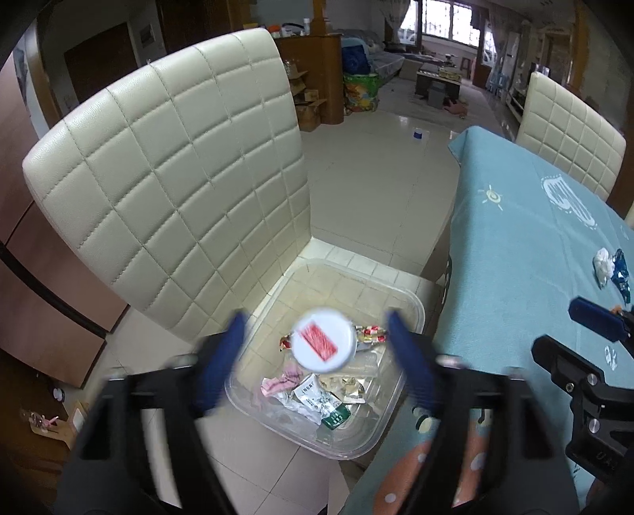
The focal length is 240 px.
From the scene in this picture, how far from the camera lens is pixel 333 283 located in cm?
42.4

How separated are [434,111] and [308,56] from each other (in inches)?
64.39

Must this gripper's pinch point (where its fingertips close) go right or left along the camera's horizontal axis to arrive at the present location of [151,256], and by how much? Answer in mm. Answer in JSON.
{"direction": "left", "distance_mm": 200}

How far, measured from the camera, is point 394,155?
5.451 feet

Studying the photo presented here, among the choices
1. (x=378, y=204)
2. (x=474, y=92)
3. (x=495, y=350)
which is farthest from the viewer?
(x=474, y=92)

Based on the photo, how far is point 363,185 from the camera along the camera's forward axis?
146.4cm

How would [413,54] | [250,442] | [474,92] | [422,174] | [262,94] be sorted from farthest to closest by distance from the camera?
[413,54], [474,92], [422,174], [250,442], [262,94]

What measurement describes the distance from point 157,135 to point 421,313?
414mm

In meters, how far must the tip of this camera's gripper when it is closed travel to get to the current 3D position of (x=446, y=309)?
0.153

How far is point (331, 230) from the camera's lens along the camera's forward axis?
127.3cm

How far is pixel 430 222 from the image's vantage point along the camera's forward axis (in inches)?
49.99

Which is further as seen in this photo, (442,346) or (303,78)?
(303,78)

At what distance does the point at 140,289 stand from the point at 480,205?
439mm

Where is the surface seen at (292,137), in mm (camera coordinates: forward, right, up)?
(383, -41, 200)

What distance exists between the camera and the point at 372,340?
41.2 cm

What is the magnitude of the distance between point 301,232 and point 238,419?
29.63 inches

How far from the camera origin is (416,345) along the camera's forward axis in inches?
3.24

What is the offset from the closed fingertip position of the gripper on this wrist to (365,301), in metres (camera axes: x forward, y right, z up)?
(0.301, 0.090, -0.050)

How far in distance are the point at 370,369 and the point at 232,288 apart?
287 mm

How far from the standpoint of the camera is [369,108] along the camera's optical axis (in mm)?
2152

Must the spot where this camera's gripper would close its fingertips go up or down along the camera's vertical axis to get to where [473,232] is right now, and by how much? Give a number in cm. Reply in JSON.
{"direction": "up", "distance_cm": 6.0}

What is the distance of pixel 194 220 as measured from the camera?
0.299 meters

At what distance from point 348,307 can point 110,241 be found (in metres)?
0.421

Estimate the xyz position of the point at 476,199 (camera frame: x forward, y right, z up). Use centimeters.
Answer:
(26.8, 21.2, 7.2)

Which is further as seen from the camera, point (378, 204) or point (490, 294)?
point (378, 204)

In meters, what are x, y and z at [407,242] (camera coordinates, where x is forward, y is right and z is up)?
(1.198, 0.467, 0.062)

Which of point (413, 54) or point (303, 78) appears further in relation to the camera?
point (413, 54)
